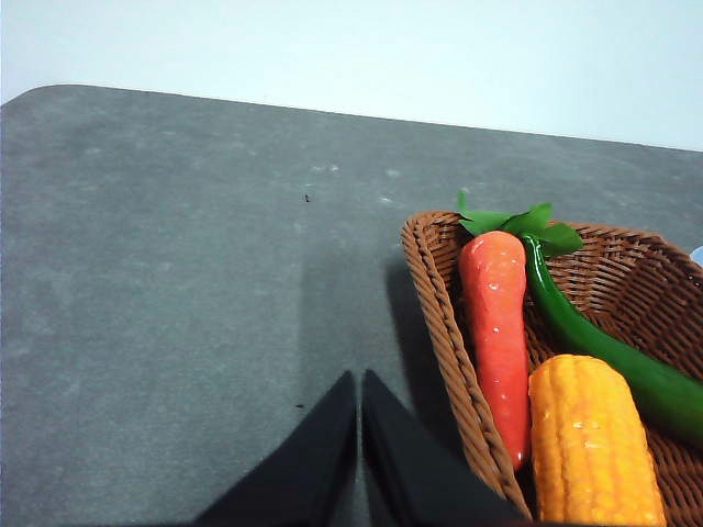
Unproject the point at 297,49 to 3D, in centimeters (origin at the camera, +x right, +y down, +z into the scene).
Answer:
(-9.2, -28.5, 66.9)

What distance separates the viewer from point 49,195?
0.42 metres

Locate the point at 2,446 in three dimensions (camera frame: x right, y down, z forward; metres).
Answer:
(-0.165, 0.083, 0.226)

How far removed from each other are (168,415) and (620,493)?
0.20 metres

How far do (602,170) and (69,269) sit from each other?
2.080 ft

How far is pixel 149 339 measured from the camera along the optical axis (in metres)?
0.29

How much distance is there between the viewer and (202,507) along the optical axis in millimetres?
216

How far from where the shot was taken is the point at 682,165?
0.75 meters

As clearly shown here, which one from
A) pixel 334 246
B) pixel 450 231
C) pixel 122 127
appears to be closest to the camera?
pixel 450 231

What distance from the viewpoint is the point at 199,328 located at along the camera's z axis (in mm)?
309

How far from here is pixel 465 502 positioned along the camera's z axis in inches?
2.81

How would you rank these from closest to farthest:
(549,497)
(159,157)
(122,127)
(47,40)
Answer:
1. (549,497)
2. (159,157)
3. (122,127)
4. (47,40)

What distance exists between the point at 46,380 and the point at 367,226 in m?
0.27

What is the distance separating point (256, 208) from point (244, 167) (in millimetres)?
92

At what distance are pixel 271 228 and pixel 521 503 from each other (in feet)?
1.02

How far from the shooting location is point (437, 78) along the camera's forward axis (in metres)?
0.71

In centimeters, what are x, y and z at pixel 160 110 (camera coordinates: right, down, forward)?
(-25.9, -19.3, 63.5)

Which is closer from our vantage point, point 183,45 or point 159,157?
point 159,157

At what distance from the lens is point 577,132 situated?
0.78 m

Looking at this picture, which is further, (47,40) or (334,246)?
(47,40)

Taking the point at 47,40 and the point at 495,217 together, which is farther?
the point at 47,40

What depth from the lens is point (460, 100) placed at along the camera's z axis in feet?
2.41

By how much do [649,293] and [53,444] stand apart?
363 mm
